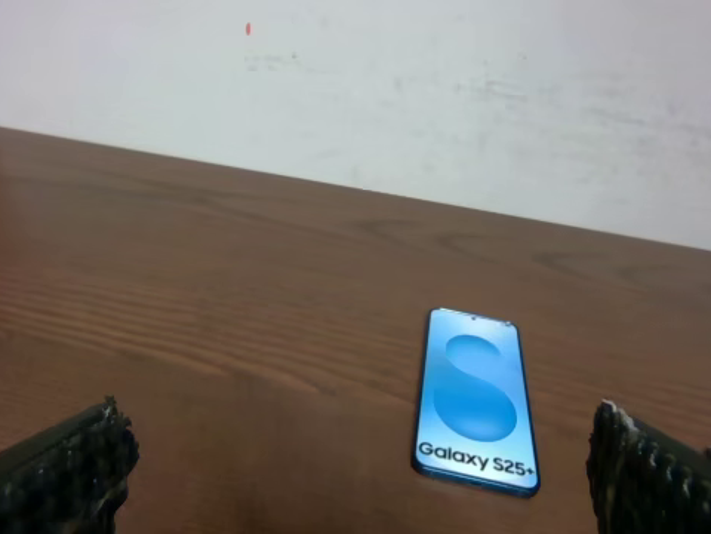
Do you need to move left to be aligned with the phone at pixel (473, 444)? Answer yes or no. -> no
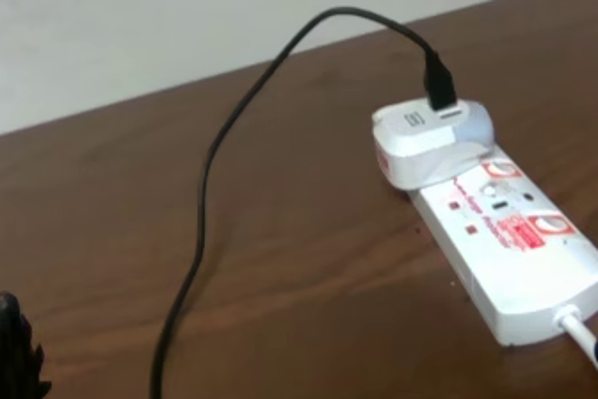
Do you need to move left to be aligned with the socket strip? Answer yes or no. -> no
